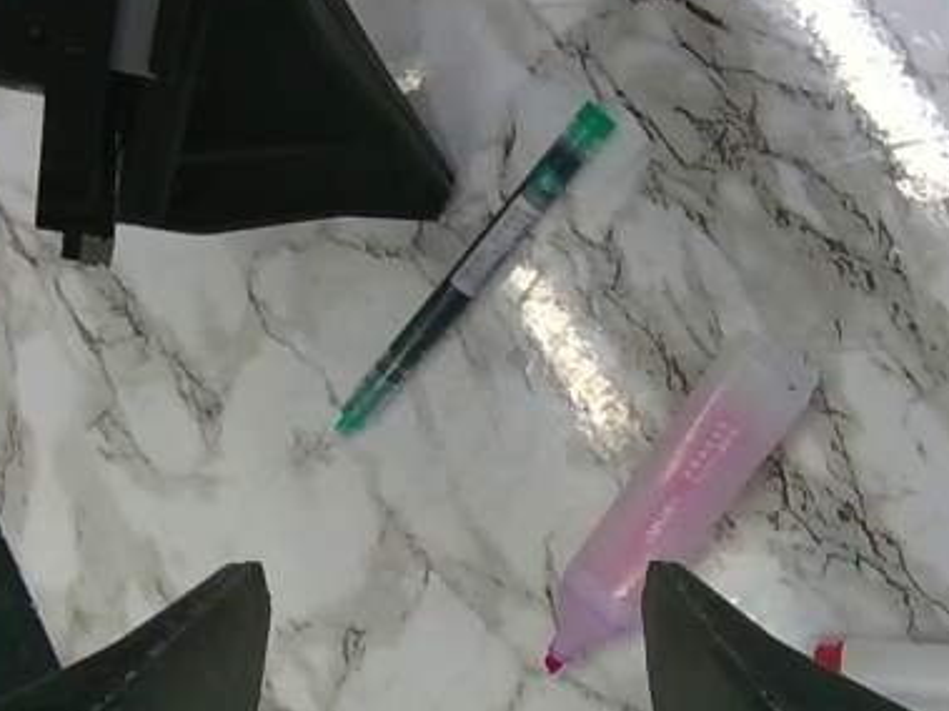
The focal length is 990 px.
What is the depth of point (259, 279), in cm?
30.5
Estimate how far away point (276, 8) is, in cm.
19.7
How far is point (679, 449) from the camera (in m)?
0.237
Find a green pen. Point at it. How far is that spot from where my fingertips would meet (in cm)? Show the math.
Where the fingertips would meet: at (452, 586), depth ≈ 14.9 cm
Green pen: at (471, 271), depth ≈ 27.3 cm
Forward = object depth - fingertip depth = 27.3 - 14.9 = 12.4 cm
Right of the fingertips ≈ 0.0 cm
Down from the fingertips ≈ -7.1 cm
Straight-line distance = sqrt(forward^2 + right^2 + down^2) = sqrt(12.4^2 + 0.0^2 + (-7.1)^2) = 14.3 cm
